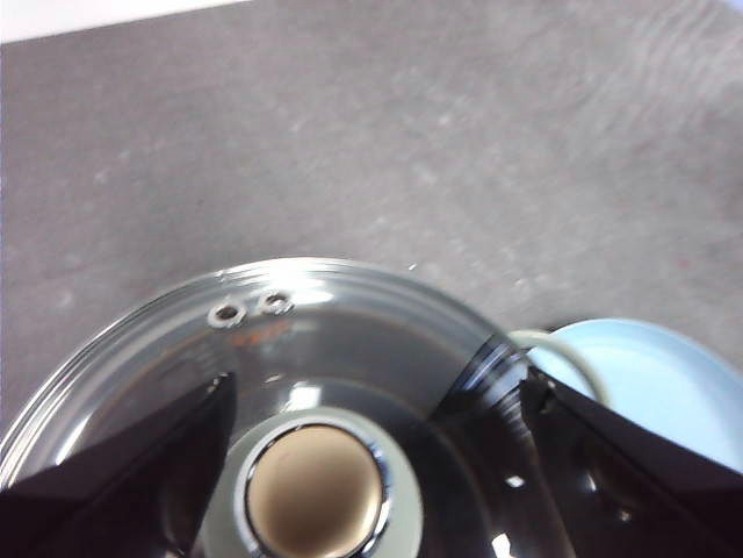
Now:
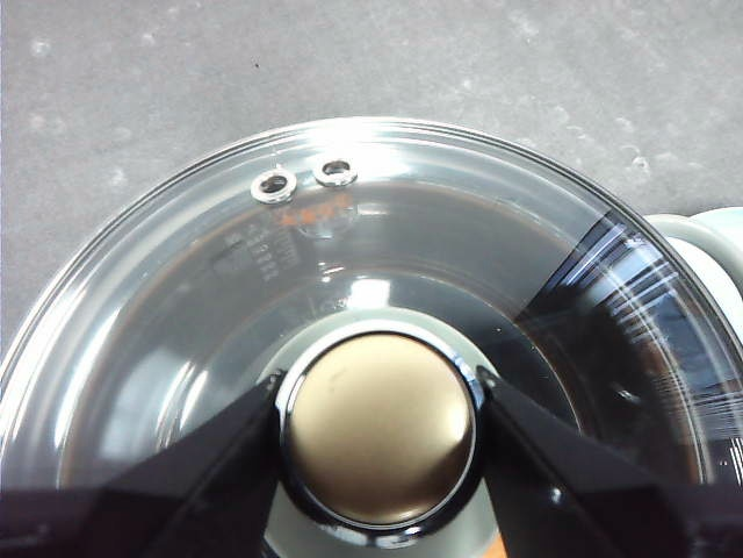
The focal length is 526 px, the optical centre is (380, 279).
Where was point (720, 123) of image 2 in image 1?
[581, 253]
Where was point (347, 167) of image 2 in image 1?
[285, 299]
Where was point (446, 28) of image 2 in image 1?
[363, 175]
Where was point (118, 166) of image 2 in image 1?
[67, 290]
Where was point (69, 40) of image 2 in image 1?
[24, 177]
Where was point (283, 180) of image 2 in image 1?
[234, 311]
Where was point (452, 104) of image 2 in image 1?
[369, 236]
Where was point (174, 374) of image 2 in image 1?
hidden
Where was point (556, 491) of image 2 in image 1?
on the gripper
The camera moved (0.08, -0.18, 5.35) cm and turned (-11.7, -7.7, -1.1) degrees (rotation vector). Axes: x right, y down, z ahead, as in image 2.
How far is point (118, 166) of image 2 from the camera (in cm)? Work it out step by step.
Match in image 1: (67, 290)
Lens distortion: small
Without the rotation = (67, 290) rotated by (11.7, 7.7, 1.1) degrees = (153, 179)
Shift in x = 153 − 118 = 35 px
Pixels from centre = 153 − 380 = -227 px
Depth = (focal length × move right − pixels from centre × move ahead) / shift = (526 × 0.08 − (-227) × 5.35) / 35 = (42.08 − (-1214.45)) / 35 = 1256.53 / 35 = 35.9 cm
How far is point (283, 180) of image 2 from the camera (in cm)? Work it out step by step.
Match in image 1: (234, 311)
Lens distortion: small
Without the rotation = (234, 311) rotated by (11.7, 7.7, 1.1) degrees = (308, 201)
Shift in x = 308 − 283 = 25 px
Pixels from centre = 308 − 380 = -72 px
Depth = (focal length × move right − pixels from centre × move ahead) / shift = (526 × 0.08 − (-72) × 5.35) / 25 = (42.08 − (-385.2)) / 25 = 427.28 / 25 = 17.1 cm
